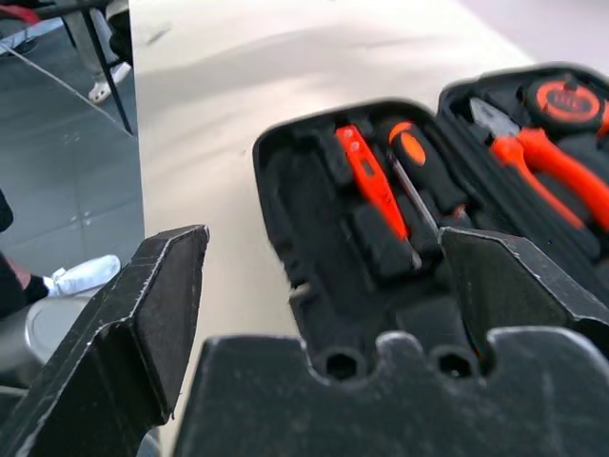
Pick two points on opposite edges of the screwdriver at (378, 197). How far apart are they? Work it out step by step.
Real size ~ 1.6 cm
Endpoints: (370, 202), (391, 191)
Size in the image = sqrt((391 - 370)**2 + (202 - 191)**2) = 24 px
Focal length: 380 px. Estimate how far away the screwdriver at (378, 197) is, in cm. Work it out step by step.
Distance from the camera = focal length * real size / size in the image = 380 * 1.6 / 24 = 25.3 cm
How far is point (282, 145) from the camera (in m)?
0.283
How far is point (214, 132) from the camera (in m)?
0.325
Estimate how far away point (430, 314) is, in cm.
19.6
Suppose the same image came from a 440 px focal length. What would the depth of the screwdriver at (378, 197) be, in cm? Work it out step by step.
Distance from the camera = focal length * real size / size in the image = 440 * 1.6 / 24 = 29.3 cm
